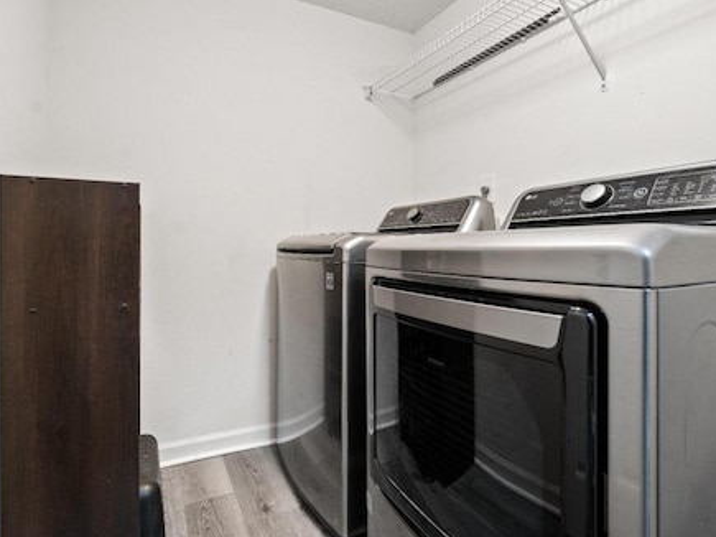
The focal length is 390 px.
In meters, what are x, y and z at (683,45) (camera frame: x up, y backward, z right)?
(0.65, -1.19, 0.94)

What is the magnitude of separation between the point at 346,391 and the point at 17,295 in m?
0.94

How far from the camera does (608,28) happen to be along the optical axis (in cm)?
136

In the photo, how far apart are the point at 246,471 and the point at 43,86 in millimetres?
1755

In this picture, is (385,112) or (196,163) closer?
(196,163)

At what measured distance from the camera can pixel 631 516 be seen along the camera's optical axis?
1.88 feet

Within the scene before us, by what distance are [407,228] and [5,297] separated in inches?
54.0

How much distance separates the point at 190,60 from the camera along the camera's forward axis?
1.69 meters

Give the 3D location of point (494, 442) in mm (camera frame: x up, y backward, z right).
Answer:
(-321, -781, 250)

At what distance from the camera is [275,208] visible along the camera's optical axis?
1.93m

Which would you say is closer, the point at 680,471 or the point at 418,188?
the point at 680,471

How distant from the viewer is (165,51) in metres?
1.64

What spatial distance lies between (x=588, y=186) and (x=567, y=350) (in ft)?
2.14

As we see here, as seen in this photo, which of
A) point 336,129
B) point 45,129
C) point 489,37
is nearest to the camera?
point 45,129

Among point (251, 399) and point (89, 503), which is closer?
point (89, 503)

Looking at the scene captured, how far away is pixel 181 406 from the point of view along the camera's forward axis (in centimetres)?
177

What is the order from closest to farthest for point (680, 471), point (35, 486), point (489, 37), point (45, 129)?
point (680, 471) → point (35, 486) → point (45, 129) → point (489, 37)

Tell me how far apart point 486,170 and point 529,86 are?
378 mm

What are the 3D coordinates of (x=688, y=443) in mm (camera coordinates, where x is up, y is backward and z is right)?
(-236, -593, 448)

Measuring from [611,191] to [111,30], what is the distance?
1924 millimetres

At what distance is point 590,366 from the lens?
0.60m

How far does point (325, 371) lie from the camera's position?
1359 mm

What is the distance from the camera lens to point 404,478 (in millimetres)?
1015
